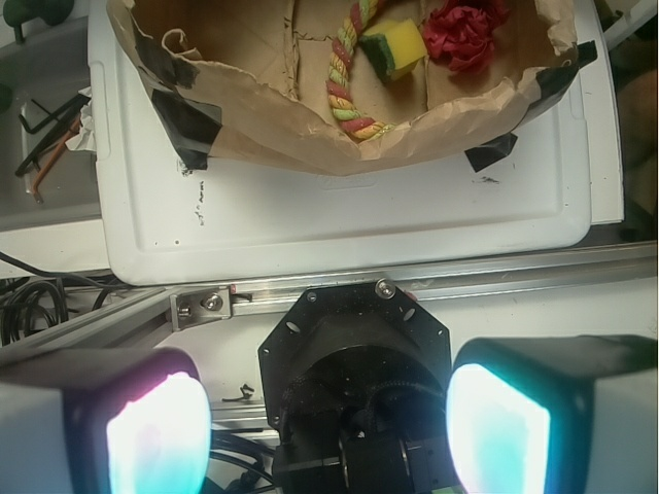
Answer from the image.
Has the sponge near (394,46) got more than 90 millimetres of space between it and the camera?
yes
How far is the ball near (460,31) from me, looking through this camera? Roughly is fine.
237 millimetres
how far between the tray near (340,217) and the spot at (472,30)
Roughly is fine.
167 millimetres
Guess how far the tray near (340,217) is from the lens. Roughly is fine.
282 millimetres
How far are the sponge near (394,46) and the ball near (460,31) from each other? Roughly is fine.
58 millimetres
